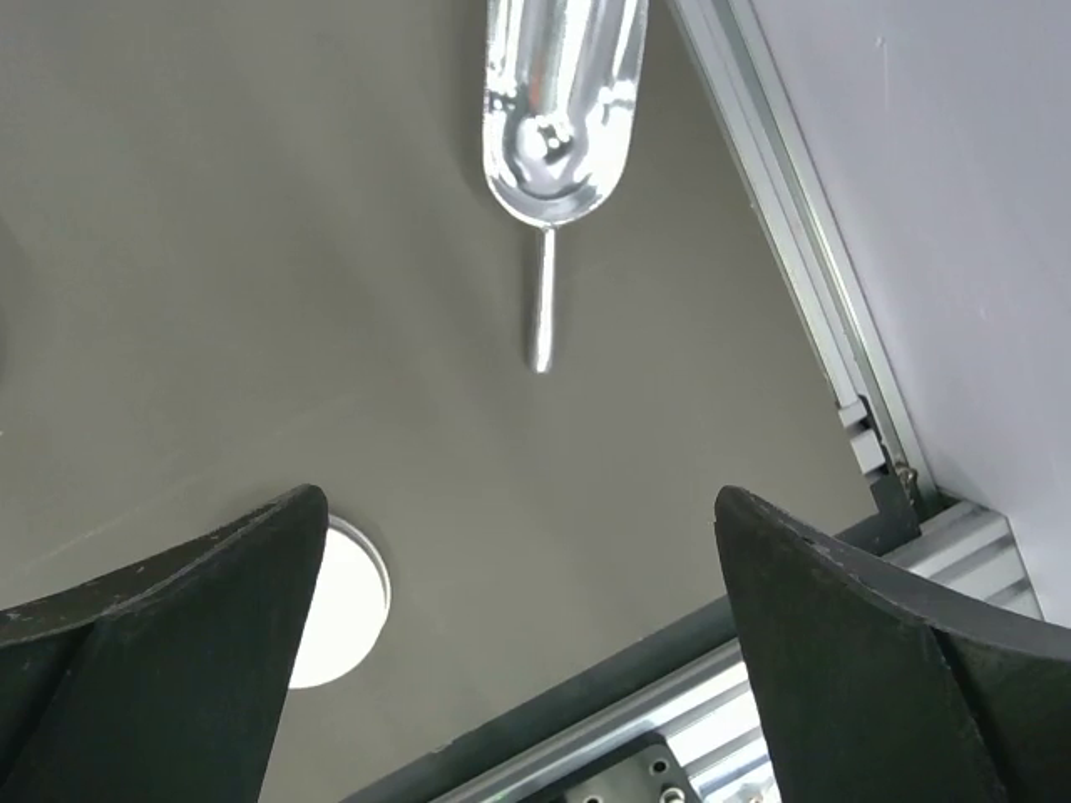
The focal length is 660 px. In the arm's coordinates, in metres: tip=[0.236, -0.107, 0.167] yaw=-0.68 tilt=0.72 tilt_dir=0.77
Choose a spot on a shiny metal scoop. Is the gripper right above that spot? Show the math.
Shiny metal scoop: at (563, 57)
Where the gripper would land: (485, 397)
Gap right in the picture ≈ 0.028 m
Gap up in the picture ≈ 0.139 m
Picture right, in the arm's axes = (cos(yaw), sin(yaw)) = (cos(-0.68), sin(-0.68)) = (0.778, -0.629)
Picture up, in the arm's axes = (-sin(yaw), cos(yaw)) = (0.629, 0.778)
Move = gap right · picture right + gap up · picture up = 0.028 · (0.778, -0.629) + 0.139 · (0.629, 0.778) = (0.109, 0.091) m
Goal = tip + move = (0.236, -0.107) + (0.109, 0.091) = (0.345, -0.016) m
Distance to move = √(0.109² + 0.091²) = 0.142 m
Lined up (within 0.02 m)? 0.142 ≥ 0.02, so no
